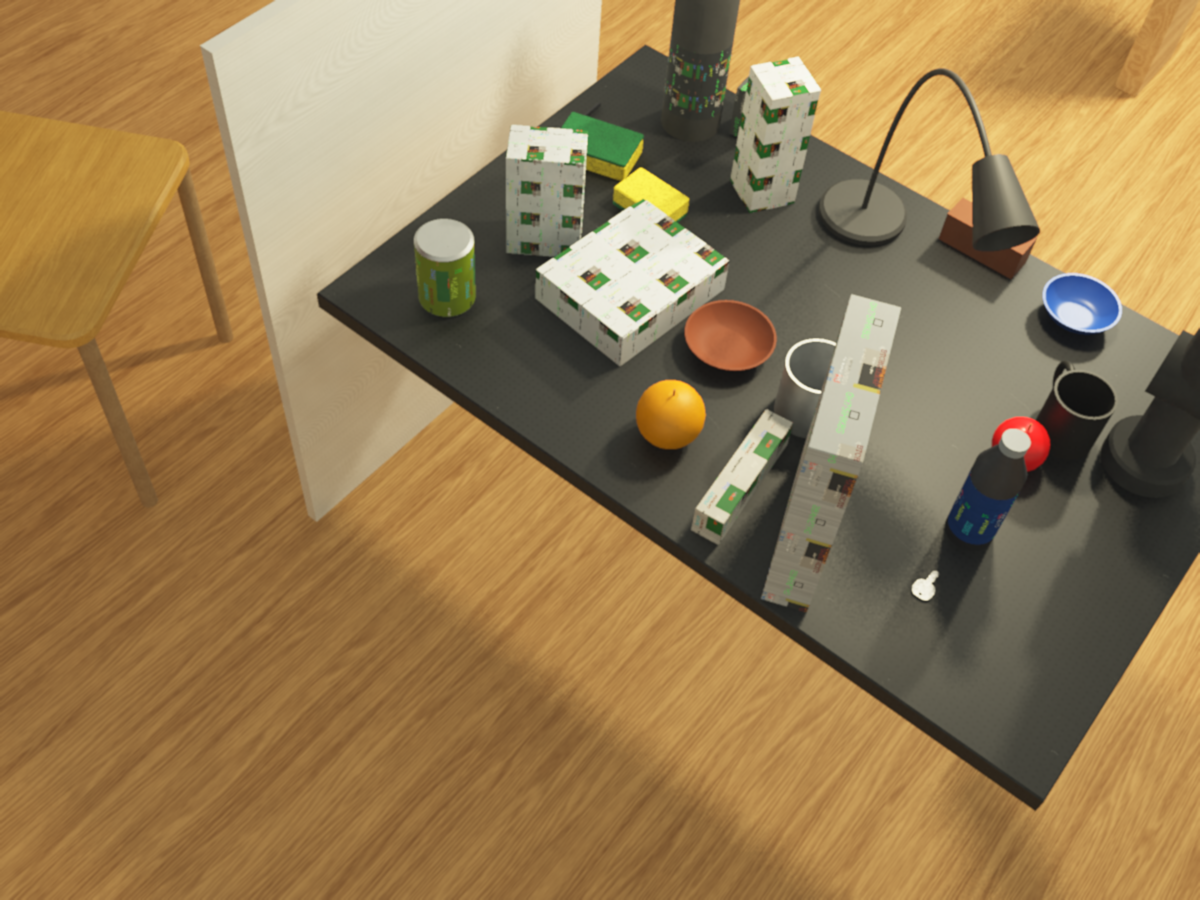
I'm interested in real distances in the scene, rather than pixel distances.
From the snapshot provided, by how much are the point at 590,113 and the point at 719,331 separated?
1.479 feet

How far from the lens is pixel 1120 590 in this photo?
1.516m

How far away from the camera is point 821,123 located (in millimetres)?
2949

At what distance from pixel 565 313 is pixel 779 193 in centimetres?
37.3

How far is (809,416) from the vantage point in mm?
1585

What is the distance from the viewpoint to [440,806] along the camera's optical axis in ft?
6.503

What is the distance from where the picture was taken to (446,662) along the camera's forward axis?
2.122 metres

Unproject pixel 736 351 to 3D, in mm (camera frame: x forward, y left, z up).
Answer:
(1691, -176, 127)

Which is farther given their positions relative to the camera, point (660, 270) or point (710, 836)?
point (710, 836)

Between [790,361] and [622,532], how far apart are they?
2.469 feet

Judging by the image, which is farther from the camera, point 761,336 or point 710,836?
point 710,836

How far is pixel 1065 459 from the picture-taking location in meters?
1.622

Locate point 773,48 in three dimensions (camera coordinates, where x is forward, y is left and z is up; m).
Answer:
(3.097, -0.409, 0.946)

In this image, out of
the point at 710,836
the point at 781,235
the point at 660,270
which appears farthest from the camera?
the point at 710,836

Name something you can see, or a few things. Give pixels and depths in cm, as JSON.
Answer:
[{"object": "can", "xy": [445, 267], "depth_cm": 162.5}]

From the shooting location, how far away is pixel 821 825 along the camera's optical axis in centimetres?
199.7

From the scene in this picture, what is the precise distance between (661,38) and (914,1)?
658 millimetres

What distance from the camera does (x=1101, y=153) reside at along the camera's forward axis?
2.940 meters
